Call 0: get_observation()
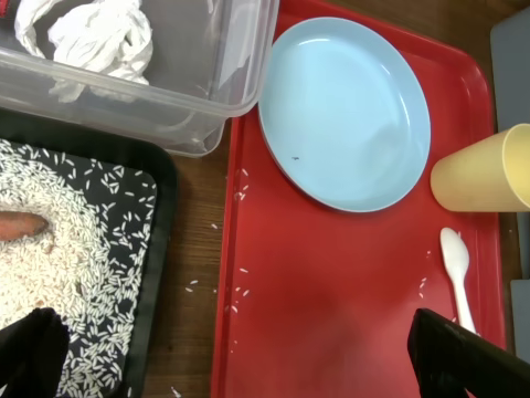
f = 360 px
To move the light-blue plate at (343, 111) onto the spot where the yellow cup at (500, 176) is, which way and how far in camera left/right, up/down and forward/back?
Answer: right 109 millimeters; down 66 millimeters; back 58 millimeters
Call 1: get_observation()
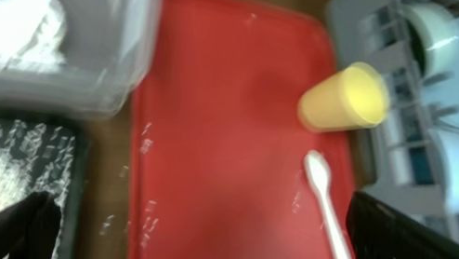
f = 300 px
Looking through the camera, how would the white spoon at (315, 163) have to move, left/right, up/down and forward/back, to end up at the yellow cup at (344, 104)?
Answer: right 7 millimeters; up 77 millimeters; back 66 millimeters
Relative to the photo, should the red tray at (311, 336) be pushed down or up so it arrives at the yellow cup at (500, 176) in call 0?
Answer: up
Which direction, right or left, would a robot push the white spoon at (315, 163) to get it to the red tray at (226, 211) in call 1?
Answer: left
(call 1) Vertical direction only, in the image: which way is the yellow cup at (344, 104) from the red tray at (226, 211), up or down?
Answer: up
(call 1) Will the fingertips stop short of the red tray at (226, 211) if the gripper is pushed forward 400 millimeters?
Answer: no
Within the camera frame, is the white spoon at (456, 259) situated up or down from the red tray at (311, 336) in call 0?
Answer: up
